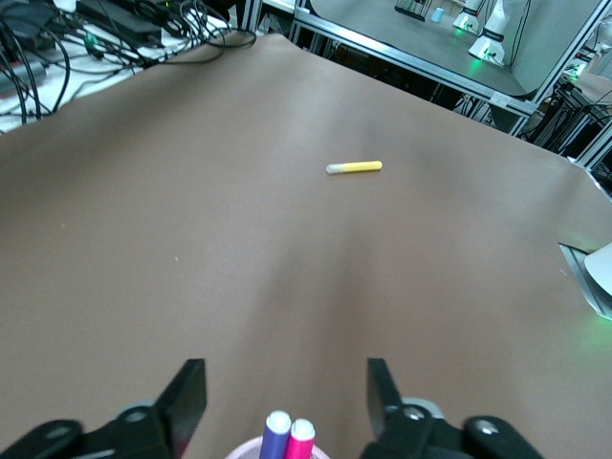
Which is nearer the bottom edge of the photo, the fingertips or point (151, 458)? point (151, 458)
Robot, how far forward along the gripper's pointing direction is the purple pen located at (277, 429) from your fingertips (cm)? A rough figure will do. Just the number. 5
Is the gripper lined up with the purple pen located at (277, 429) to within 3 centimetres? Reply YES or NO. NO
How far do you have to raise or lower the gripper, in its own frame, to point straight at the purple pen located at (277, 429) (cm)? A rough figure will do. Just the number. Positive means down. 6
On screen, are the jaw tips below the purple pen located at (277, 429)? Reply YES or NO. NO
